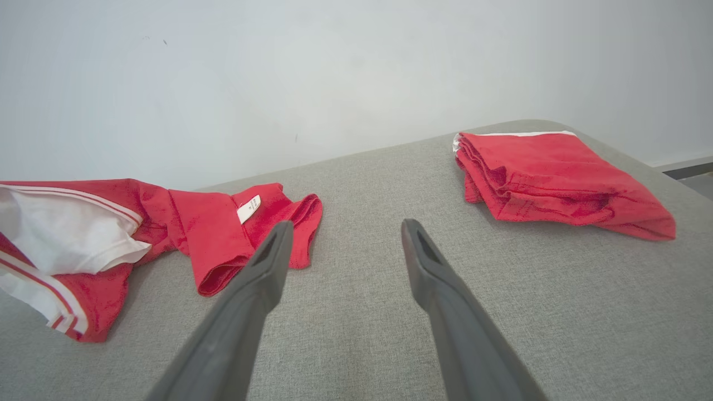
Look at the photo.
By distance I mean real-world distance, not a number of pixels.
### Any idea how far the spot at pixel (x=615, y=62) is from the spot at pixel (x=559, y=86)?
About 4.8 in.

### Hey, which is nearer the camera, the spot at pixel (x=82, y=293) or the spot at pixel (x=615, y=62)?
The nearer one is the spot at pixel (x=82, y=293).

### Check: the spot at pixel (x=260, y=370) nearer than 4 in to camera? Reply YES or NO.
NO

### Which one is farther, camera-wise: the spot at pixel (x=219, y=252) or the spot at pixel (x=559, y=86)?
It would be the spot at pixel (x=559, y=86).

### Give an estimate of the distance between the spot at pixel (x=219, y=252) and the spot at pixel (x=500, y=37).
About 25.0 in apart.

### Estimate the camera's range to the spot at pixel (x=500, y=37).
That's 20.7 in.

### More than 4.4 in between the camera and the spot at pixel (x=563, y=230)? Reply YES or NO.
YES

